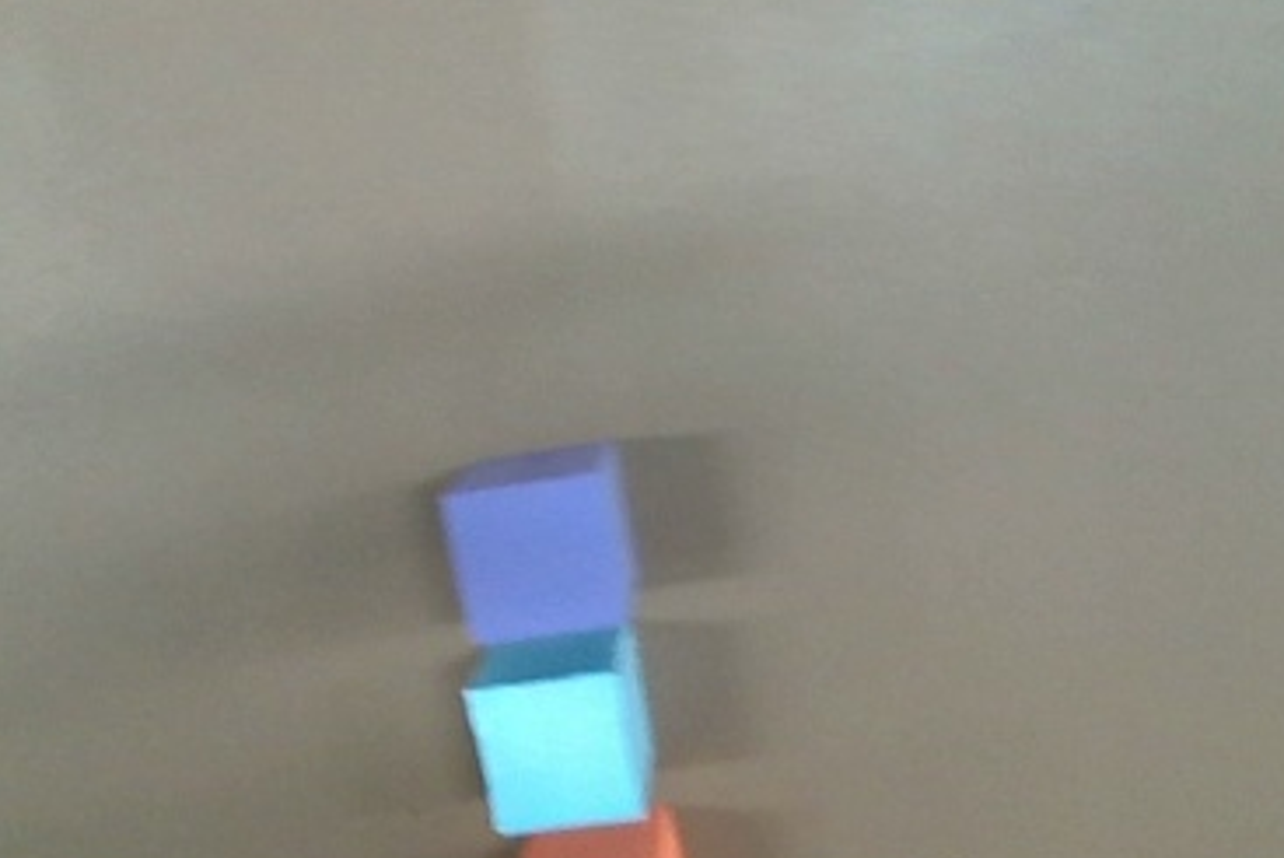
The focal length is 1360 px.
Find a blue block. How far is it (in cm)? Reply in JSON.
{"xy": [561, 712], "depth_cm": 53.3}
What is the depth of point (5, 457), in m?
0.598
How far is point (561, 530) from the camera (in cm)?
51.5
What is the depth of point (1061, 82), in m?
0.515
